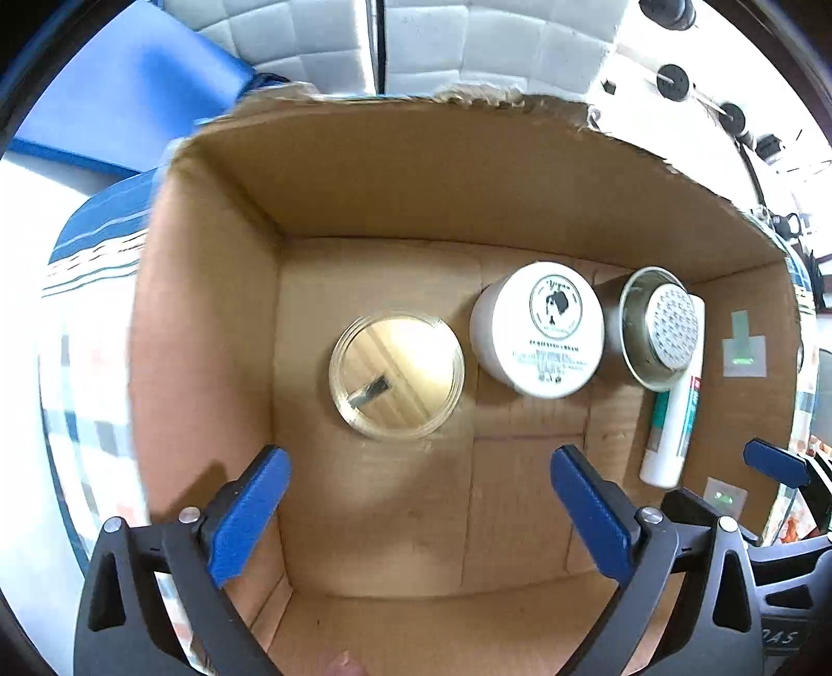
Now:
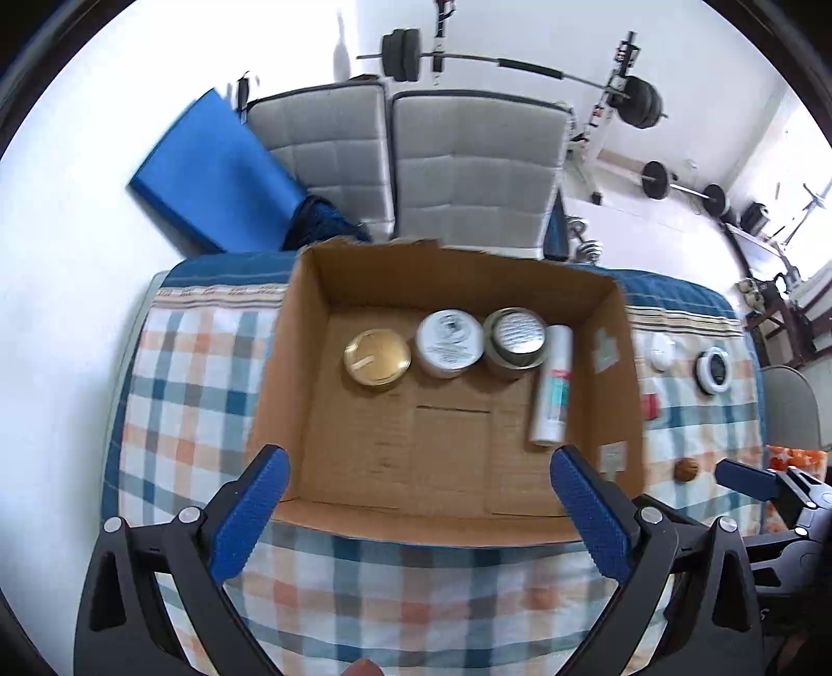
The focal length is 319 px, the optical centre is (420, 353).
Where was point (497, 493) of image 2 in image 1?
[578, 545]
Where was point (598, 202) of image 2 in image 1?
[612, 91]
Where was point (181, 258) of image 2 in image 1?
[87, 200]
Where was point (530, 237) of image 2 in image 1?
hidden
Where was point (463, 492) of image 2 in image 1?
[535, 554]
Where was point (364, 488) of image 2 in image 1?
[389, 571]
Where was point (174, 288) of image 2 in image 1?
[61, 259]
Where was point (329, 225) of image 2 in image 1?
hidden
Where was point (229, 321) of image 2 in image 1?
[121, 300]
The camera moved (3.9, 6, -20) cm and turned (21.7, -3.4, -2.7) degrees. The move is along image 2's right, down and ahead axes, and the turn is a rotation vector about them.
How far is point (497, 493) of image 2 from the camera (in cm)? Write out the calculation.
In image 1: (578, 545)
Lens distortion: too large to triangulate
Estimated depth: about 31.4 cm
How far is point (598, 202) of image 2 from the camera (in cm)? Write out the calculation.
In image 1: (612, 91)
Lens distortion: too large to triangulate
Estimated depth: about 155.5 cm
